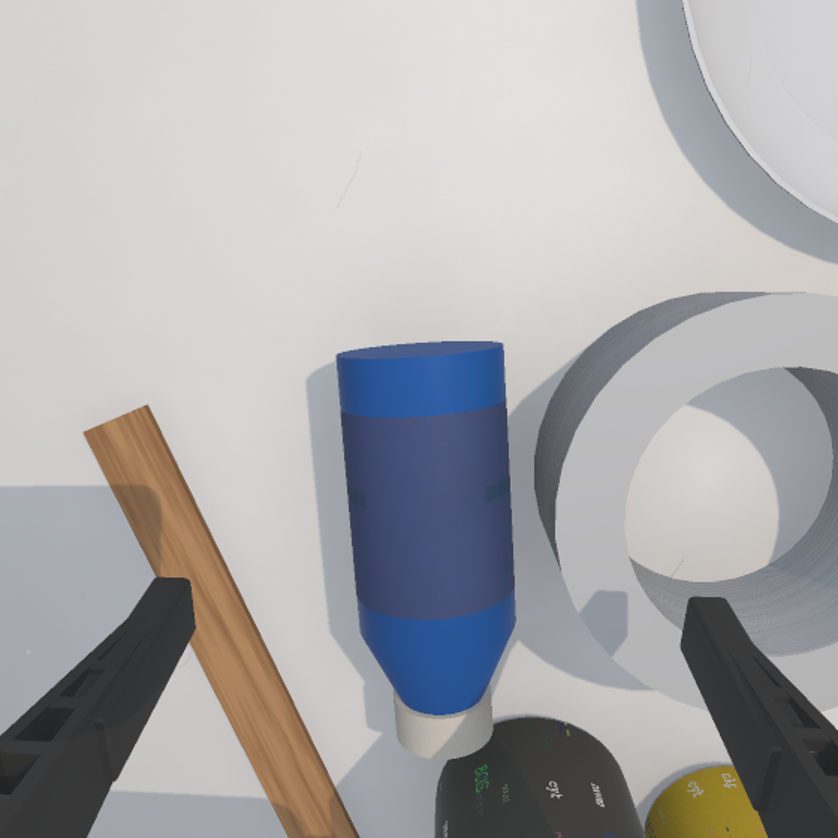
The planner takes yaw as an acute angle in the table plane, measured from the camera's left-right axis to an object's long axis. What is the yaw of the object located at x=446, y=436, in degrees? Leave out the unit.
86
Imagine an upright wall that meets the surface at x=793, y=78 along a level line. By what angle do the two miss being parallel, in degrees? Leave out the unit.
90
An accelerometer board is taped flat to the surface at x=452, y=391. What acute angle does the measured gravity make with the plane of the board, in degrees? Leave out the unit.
68
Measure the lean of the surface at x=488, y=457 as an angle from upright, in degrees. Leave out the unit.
43
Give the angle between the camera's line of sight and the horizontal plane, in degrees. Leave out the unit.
79
